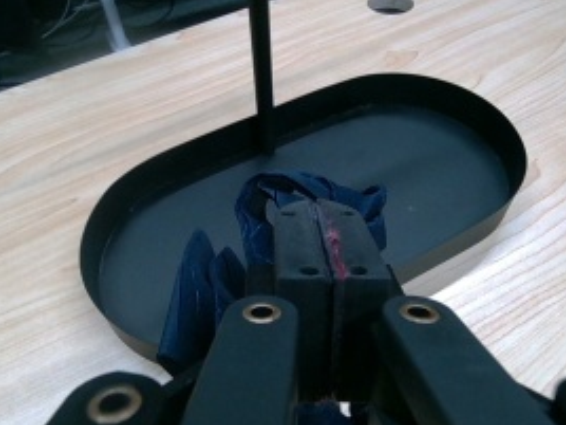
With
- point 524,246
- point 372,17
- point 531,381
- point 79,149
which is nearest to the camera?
point 531,381

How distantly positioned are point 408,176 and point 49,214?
25.7 cm

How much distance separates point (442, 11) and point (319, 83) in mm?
178

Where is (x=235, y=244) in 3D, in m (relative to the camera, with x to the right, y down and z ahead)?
(-0.031, 0.020, 0.295)

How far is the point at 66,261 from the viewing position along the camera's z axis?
294 millimetres

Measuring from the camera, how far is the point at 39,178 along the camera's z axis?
1.128 ft

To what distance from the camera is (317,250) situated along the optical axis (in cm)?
9.1

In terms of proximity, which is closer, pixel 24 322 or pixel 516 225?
pixel 24 322

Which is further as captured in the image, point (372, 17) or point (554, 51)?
point (372, 17)

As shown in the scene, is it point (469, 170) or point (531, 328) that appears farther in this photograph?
point (469, 170)

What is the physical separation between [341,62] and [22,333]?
33.8cm

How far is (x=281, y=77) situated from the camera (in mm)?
417

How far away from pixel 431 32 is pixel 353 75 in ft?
0.352

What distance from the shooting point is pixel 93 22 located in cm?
180.0

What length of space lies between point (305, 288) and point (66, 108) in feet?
1.268

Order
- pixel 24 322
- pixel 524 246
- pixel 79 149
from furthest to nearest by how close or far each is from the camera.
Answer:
pixel 79 149
pixel 524 246
pixel 24 322

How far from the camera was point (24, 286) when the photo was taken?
282 millimetres

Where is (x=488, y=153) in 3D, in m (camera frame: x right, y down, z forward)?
(0.151, -0.044, 0.342)

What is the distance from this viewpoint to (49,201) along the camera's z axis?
0.328m

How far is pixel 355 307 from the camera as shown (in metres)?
0.082

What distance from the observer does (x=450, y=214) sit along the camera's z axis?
1.006 ft

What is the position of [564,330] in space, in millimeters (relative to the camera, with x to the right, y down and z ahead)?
(154, 65, 255)

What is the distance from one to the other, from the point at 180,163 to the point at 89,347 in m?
0.135
